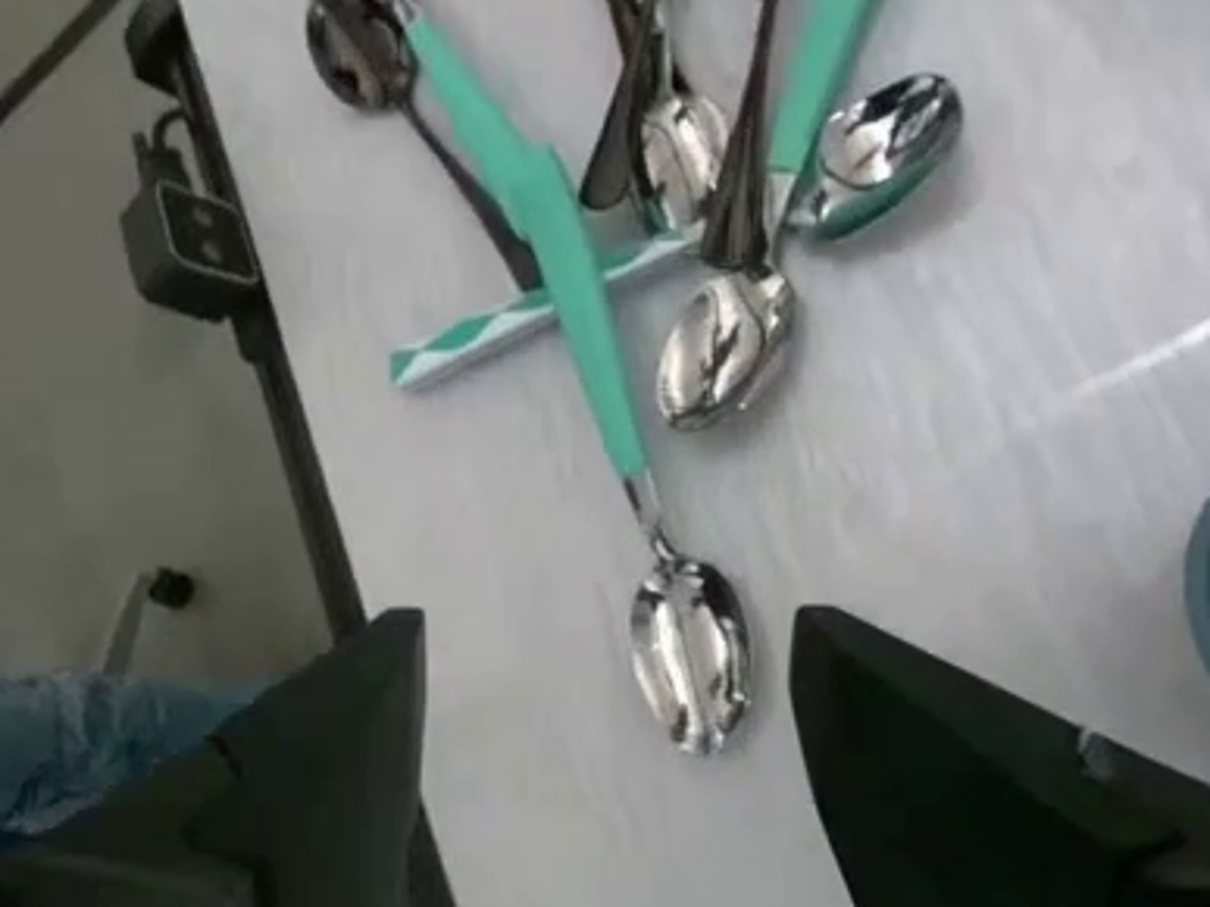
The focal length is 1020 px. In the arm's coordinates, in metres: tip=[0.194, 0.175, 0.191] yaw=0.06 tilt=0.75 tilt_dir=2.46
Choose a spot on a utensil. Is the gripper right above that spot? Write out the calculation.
Utensil: at (361, 54)
Going straight down, the gripper lands at: (965, 612)
Gap right in the image: about -0.206 m
Gap up in the image: about 0.215 m
Image right, in the arm's axes = (cos(yaw), sin(yaw)) = (cos(0.06), sin(0.06)) = (0.998, 0.060)
Image up, in the arm's axes = (-sin(yaw), cos(yaw)) = (-0.060, 0.998)
Move = gap right * image right + gap up * image up = -0.206 * (0.998, 0.060) + 0.215 * (-0.060, 0.998) = (-0.218, 0.202) m
New position = tip + move = (0.194, 0.175) + (-0.218, 0.202) = (-0.024, 0.377) m
Distance to move = sqrt((-0.218)^2 + 0.202^2) = 0.297 m
Lined up (within 0.02 m)? 0.297 >= 0.02, so no
